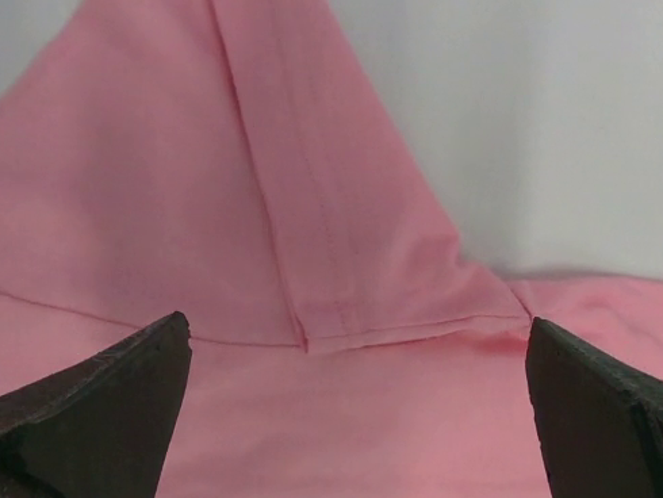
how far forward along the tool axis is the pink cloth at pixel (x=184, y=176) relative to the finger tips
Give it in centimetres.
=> 6 centimetres in the pointing direction.
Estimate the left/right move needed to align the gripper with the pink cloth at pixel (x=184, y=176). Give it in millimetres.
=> Maybe 55 millimetres left.
